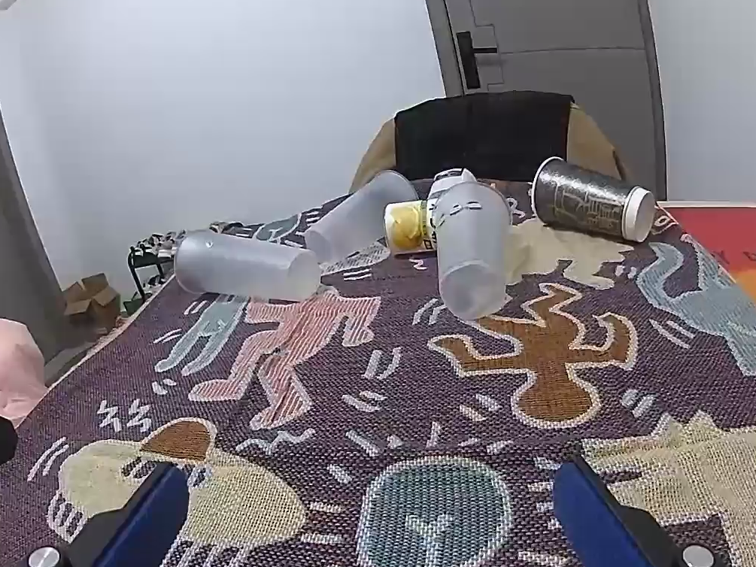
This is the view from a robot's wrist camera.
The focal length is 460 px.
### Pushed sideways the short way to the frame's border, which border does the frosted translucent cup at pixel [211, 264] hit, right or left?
left

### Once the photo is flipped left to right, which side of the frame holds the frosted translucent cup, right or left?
right

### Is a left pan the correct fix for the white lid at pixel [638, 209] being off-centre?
no

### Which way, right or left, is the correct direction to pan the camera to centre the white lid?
right

